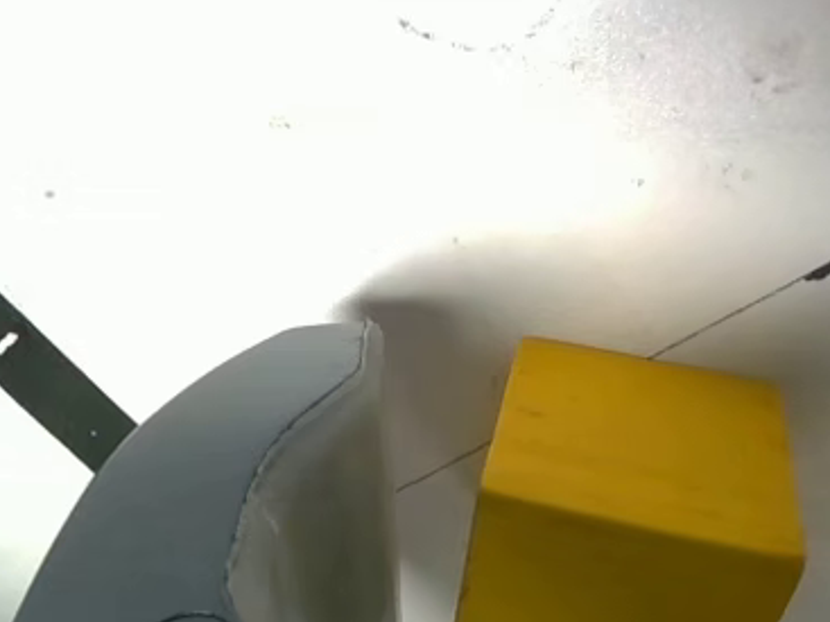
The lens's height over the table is 12.5 cm.
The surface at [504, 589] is 4.0 cm above the table.
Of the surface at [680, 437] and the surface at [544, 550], the surface at [544, 550] is higher.
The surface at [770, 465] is 2.1 cm above the table.
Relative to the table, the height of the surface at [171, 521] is 6.9 cm.
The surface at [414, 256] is 0.0 cm above the table.
